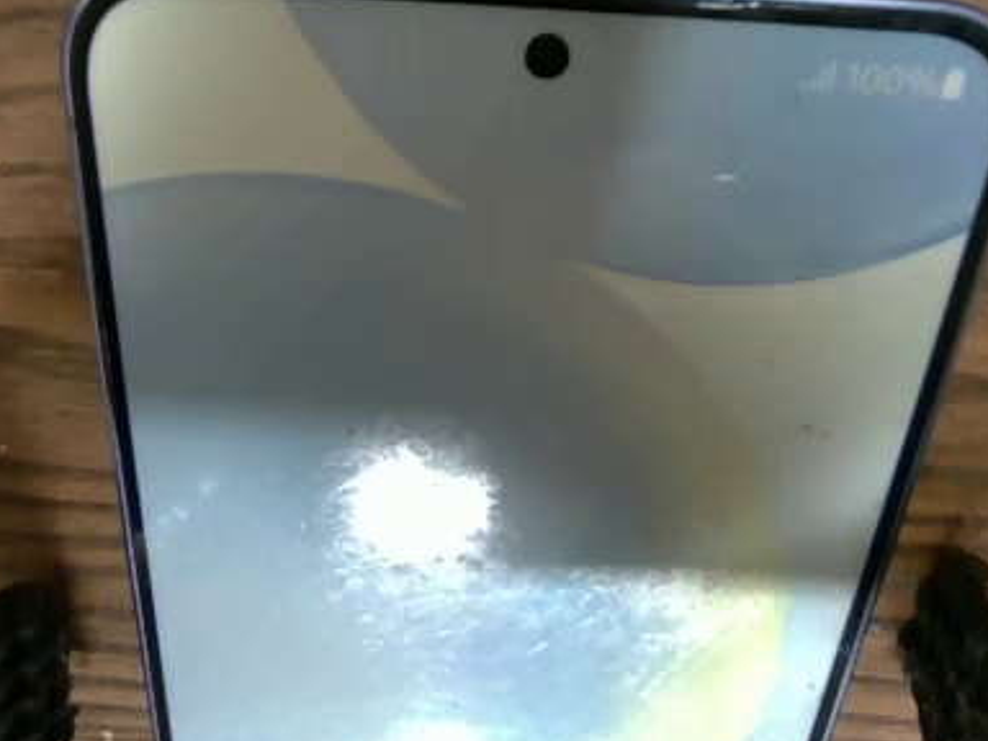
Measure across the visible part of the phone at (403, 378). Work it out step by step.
Actual span ≈ 8.1 cm
Opposite edges: (104, 374), (943, 386)
Span in pixels = √((943 - 104)² + (386 - 374)²) = 839 px
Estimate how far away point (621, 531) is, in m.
0.09
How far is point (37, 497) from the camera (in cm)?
9.1
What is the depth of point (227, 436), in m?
0.08
